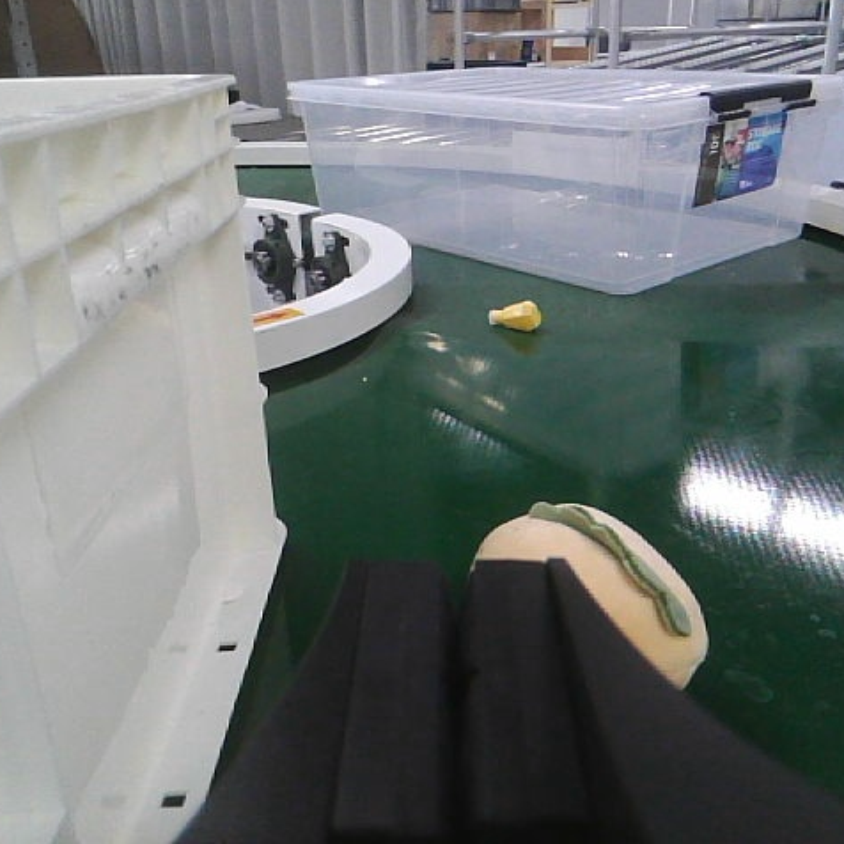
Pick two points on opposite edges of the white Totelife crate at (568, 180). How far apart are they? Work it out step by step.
Physical size ≈ 62.0 cm
Opposite edges: (314, 175), (807, 185)
Size in the image = √((807 − 314)² + (185 − 175)²) = 493 px
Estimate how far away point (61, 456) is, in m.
0.233
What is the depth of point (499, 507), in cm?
48.6
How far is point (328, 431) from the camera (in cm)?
58.2
